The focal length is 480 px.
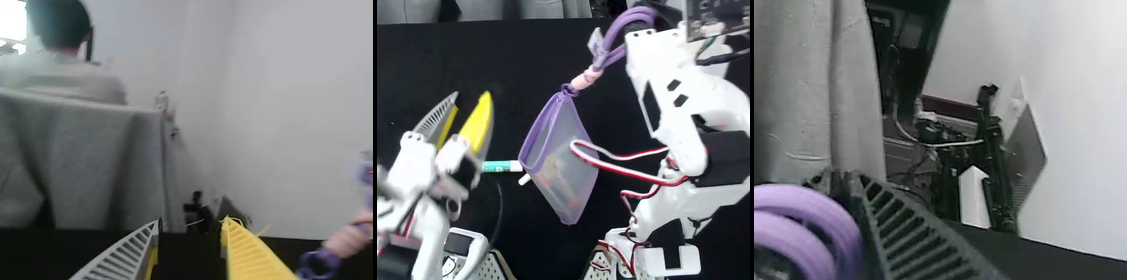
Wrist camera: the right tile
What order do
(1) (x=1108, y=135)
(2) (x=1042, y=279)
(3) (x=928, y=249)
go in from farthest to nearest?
(1) (x=1108, y=135) > (2) (x=1042, y=279) > (3) (x=928, y=249)

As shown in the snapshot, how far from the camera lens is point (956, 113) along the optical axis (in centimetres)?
188.1

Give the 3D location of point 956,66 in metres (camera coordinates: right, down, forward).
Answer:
(0.062, -0.279, 1.850)

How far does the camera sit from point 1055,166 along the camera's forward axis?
1.237 metres

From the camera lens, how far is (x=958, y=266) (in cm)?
9.8

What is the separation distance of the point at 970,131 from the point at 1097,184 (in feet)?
2.616

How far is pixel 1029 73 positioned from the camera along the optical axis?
1551 mm

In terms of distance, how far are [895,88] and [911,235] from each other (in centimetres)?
180.2

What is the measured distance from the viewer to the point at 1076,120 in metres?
1.191

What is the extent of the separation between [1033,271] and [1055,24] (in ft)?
3.332

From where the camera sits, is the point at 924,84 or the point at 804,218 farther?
the point at 924,84

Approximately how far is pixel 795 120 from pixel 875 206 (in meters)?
0.587

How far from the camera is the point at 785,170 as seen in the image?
0.714 m

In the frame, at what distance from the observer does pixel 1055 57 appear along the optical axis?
4.525 ft

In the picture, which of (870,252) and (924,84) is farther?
(924,84)

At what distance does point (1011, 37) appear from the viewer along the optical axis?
1750 millimetres

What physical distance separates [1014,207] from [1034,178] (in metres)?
0.100

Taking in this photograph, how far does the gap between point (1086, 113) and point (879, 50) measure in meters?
0.850

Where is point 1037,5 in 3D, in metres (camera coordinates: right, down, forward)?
(0.319, -0.447, 1.622)

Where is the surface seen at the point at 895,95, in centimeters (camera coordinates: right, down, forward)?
(-17.3, -17.2, 187.3)

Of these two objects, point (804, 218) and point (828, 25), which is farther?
point (828, 25)

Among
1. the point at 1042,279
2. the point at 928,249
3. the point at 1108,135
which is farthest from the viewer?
the point at 1108,135

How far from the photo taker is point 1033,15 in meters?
1.640
